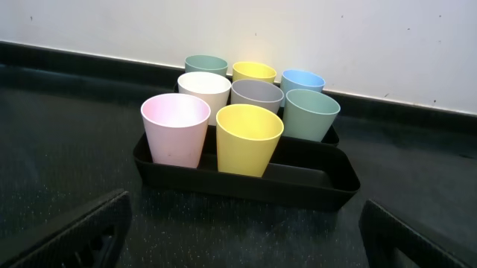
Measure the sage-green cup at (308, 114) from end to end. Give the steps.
True span ≈ 6.7 cm
Edges: (284, 110), (334, 119)
Span in the image = √((334 − 284)² + (119 − 110)²) = 51 px
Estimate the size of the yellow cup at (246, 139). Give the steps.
True span ≈ 8.4 cm
Edges: (242, 174), (252, 105)
Span in the image = √((252 − 242)² + (174 − 105)²) = 70 px
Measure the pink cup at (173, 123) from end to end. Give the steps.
True span ≈ 8.7 cm
Edges: (168, 164), (177, 93)
Span in the image = √((177 − 168)² + (164 − 93)²) = 72 px
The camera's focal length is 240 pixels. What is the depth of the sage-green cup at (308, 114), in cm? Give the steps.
Distance = focal length × true span ÷ span in the image = 240 × 6.7 ÷ 51 = 31.5 cm
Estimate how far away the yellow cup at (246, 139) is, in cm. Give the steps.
Distance = focal length × true span ÷ span in the image = 240 × 8.4 ÷ 70 = 28.8 cm
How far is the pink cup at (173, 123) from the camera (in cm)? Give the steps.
Distance = focal length × true span ÷ span in the image = 240 × 8.7 ÷ 72 = 29.0 cm
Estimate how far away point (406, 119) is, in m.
0.488
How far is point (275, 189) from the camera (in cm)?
27.1
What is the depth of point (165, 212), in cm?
26.0
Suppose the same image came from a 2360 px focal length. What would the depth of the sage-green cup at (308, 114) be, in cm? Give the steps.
Distance = focal length × true span ÷ span in the image = 2360 × 6.7 ÷ 51 = 310.0 cm
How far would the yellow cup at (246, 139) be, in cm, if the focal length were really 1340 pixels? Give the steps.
Distance = focal length × true span ÷ span in the image = 1340 × 8.4 ÷ 70 = 160.8 cm
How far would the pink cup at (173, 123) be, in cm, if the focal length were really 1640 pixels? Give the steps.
Distance = focal length × true span ÷ span in the image = 1640 × 8.7 ÷ 72 = 198.2 cm
